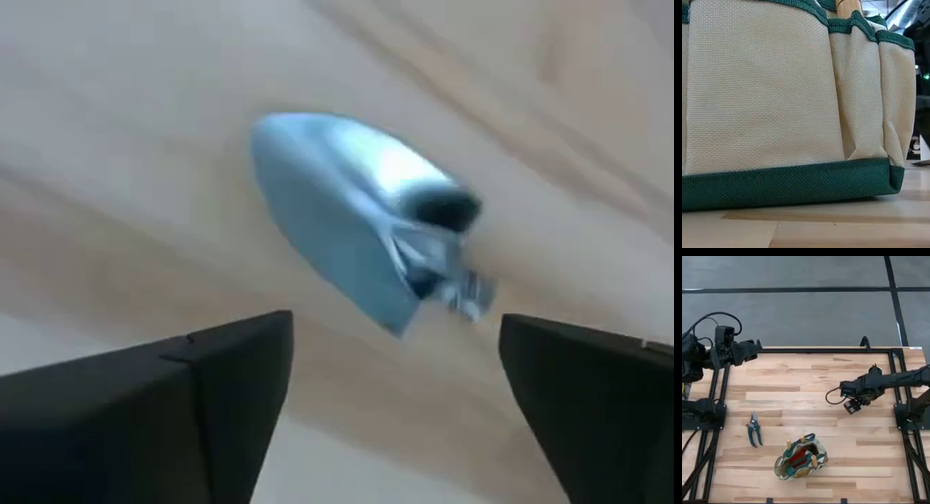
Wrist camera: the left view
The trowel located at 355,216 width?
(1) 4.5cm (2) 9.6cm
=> 1
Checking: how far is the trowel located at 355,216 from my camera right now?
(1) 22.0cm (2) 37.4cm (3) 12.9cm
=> 3
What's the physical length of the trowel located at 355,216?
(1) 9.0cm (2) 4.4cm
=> 1
